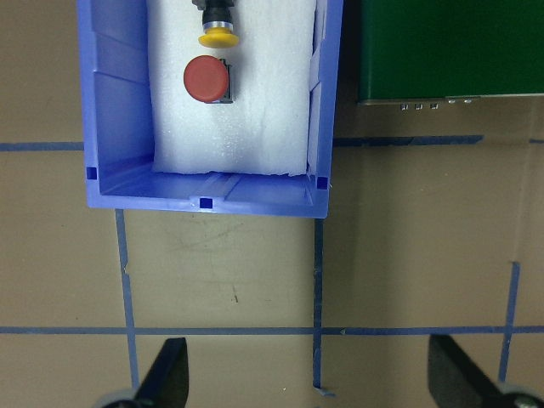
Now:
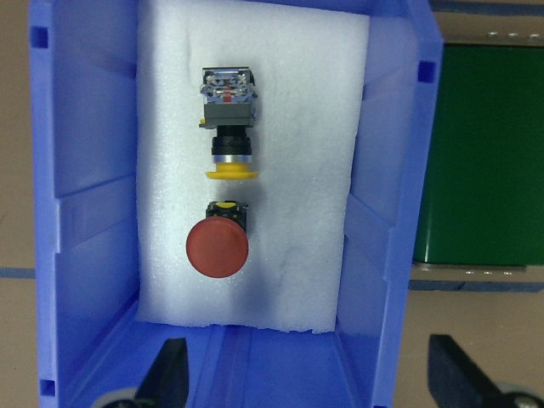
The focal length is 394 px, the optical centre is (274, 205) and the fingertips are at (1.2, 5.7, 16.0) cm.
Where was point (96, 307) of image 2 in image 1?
[122, 139]
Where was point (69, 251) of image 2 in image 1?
[102, 77]
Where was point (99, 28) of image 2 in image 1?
out of view
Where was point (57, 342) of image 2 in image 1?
[97, 139]
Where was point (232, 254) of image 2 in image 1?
[216, 82]
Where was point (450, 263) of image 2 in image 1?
[387, 98]
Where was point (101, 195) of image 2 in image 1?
[122, 49]
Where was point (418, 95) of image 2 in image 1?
out of view
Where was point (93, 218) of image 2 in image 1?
[117, 62]
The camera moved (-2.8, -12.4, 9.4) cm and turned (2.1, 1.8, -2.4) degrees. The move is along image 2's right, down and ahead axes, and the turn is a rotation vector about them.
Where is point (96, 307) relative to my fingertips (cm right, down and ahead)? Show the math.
Same point in image 1: (122, 139)
Lens distortion: small
With the camera's turn undone = (122, 139) rotated by (-2.1, -1.8, 2.4) degrees = (111, 146)
Shift in y = 146 − 307 = -161 px
Pixels from centre = 146 − 205 = -59 px
Depth = (focal length × move down − pixels from centre × move ahead) / shift = (394 × (-12.4) − (-59) × 9.4) / (-161) = (-4885.6 − (-554.6)) / (-161) = -4331 / (-161) = 26.9 cm
Right of the camera = (x − centre x) × depth / focal length = (96 − 274) × 26.9 / 394 = -12.2 cm
Down from the camera = (y − centre y) × depth / focal length = (307 − 205) × 26.9 / 394 = 7.0 cm
From the fingertips = (right, down, depth) − fingertips = (-12.2, 7.0, 26.9) − (1.2, 5.7, 16.0) = (-13.4, 1.3, 10.9) cm
Between the fingers? no
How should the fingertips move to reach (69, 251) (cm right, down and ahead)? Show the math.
Same point in image 1: (102, 77)
Lens distortion: small
With the camera's turn undone = (102, 77) rotated by (-2.1, -1.8, 2.4) degrees = (94, 84)
Shift in y = 84 − 251 = -167 px
Pixels from centre = 84 − 205 = -121 px
Depth = (focal length × move down − pixels from centre × move ahead) / shift = (394 × (-12.4) − (-121) × 9.4) / (-167) = (-4885.6 − (-1137.4)) / (-167) = -3748.2 / (-167) = 22.4 cm
Right of the camera = (x − centre x) × depth / focal length = (69 − 274) × 22.4 / 394 = -11.7 cm
Down from the camera = (y − centre y) × depth / focal length = (251 − 205) × 22.4 / 394 = 2.6 cm
From the fingertips = (right, down, depth) − fingertips = (-11.7, 2.6, 22.4) − (1.2, 5.7, 16.0) = (-12.9, -3.1, 6.4) cm
Between the fingers? no
